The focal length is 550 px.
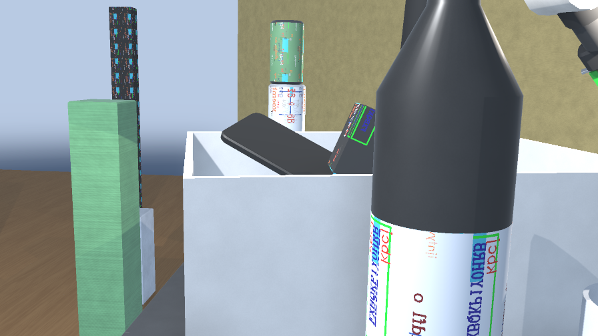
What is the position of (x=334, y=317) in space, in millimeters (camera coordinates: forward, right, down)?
(420, 27, 113)

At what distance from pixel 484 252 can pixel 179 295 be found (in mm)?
385

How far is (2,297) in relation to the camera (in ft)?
7.797

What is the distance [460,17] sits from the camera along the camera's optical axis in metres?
0.317

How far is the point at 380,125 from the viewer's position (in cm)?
33.6

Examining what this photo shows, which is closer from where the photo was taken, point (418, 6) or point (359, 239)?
point (359, 239)

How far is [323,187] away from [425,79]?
0.123 meters

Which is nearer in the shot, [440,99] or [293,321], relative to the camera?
[440,99]

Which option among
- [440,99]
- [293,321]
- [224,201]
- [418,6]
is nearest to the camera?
[440,99]

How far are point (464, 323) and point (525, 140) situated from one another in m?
0.393

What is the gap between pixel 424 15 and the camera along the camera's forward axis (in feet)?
1.083

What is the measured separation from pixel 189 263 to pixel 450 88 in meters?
0.214

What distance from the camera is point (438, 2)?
0.324 meters

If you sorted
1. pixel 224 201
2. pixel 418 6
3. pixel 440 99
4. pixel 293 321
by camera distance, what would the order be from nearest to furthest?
1. pixel 440 99
2. pixel 224 201
3. pixel 293 321
4. pixel 418 6

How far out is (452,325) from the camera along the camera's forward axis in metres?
0.323

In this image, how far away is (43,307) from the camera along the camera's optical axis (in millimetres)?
2286

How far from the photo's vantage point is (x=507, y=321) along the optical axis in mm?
449

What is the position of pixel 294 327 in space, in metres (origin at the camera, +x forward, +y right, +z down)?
(0.415, -0.003, 0.119)

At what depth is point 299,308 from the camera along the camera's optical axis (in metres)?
0.413

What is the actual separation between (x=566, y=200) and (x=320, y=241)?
0.662ft

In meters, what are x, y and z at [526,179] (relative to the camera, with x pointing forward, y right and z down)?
(0.430, 0.177, 0.009)

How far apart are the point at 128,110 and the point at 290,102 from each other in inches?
30.88
